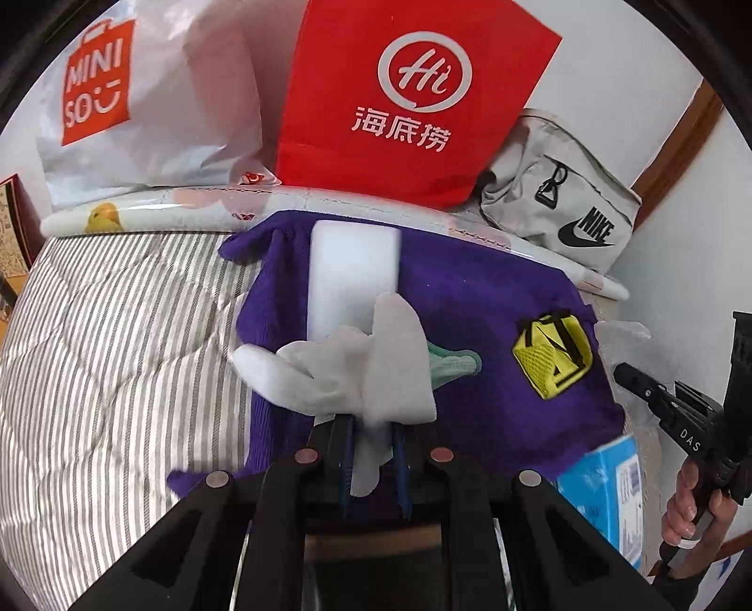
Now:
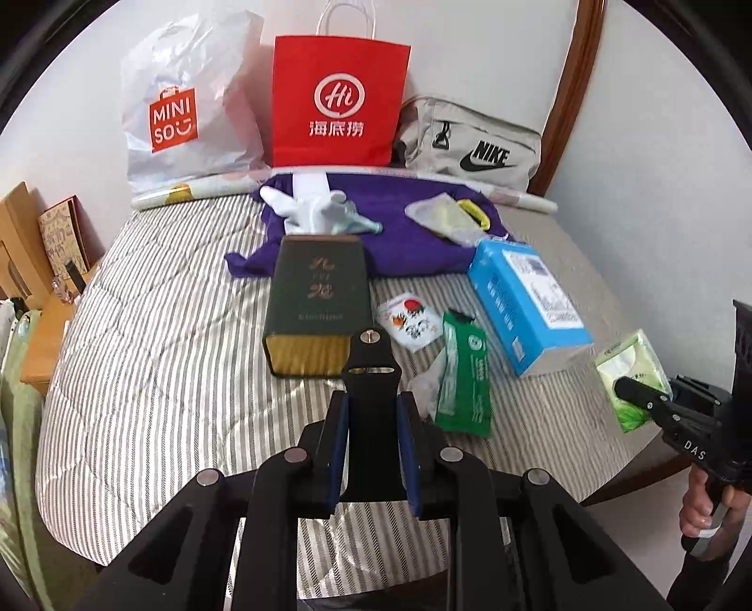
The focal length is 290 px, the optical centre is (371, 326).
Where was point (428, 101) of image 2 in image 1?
[548, 125]
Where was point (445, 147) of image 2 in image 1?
[551, 204]
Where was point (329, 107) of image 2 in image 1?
[402, 88]
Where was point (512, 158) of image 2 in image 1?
[613, 235]
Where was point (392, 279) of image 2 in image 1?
hidden
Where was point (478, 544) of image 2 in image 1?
on the gripper
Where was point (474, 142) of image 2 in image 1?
[585, 206]
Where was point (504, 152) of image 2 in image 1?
[609, 226]
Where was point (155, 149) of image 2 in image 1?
[66, 140]
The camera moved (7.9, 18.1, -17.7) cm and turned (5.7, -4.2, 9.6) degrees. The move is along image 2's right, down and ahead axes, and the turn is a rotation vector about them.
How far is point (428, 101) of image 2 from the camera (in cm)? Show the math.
Match in image 1: (548, 125)
Lens distortion: too large to triangulate
Depth by eye ≈ 42.5 cm
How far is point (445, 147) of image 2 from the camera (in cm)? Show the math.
Match in image 1: (551, 204)
Lens distortion: too large to triangulate
Depth by eye ≈ 46.4 cm
